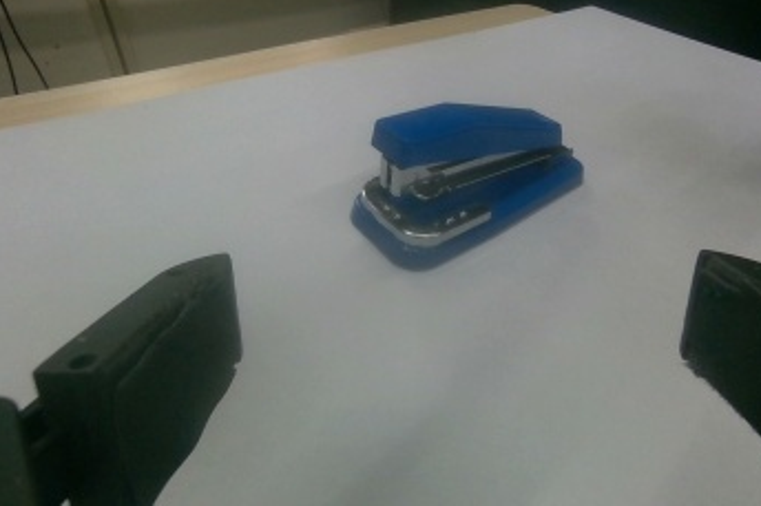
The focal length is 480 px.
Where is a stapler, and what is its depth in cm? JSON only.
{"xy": [478, 162], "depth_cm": 23.7}
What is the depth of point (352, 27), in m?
1.663
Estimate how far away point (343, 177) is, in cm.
26.9
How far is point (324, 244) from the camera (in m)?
0.228
